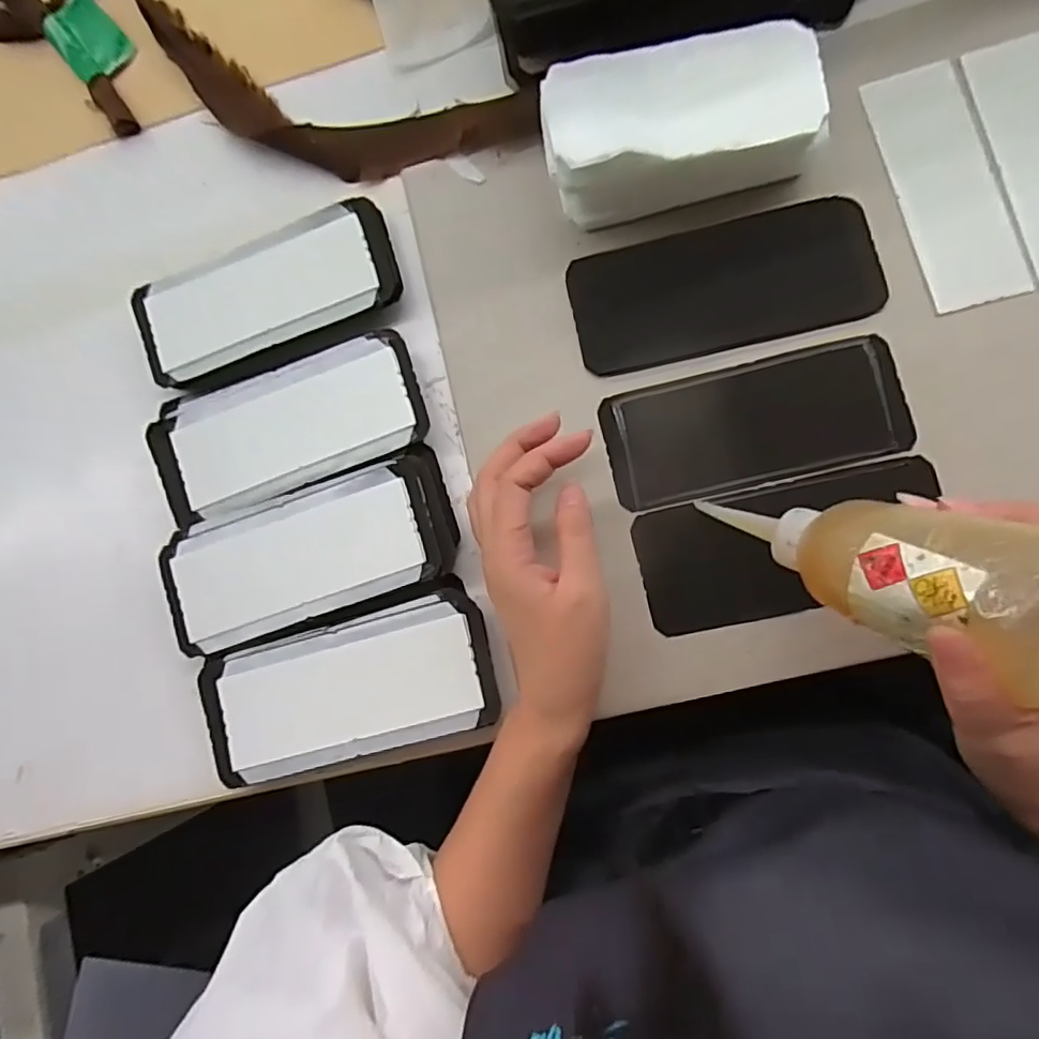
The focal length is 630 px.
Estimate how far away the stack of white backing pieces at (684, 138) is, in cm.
35.9
